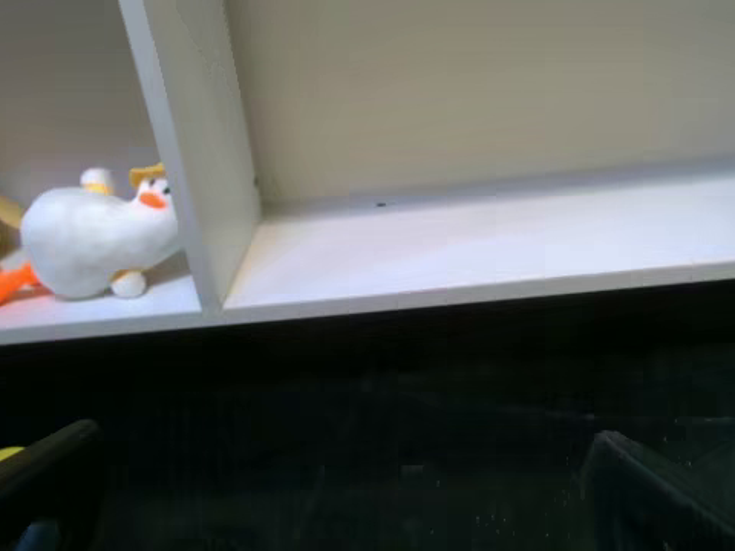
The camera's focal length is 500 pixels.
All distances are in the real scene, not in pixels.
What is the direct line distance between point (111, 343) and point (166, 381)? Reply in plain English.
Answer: Around 0.097 meters.
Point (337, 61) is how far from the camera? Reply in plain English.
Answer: Estimated at 0.426 meters.
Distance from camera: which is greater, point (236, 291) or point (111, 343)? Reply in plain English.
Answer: I'd go with point (111, 343).
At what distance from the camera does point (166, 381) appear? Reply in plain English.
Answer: Approximately 0.399 meters.
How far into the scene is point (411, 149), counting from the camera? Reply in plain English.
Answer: 0.463 meters or so.
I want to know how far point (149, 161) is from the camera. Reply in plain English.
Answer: Point (149, 161) sits about 0.434 meters away.
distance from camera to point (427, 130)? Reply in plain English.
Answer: Roughly 0.457 meters.
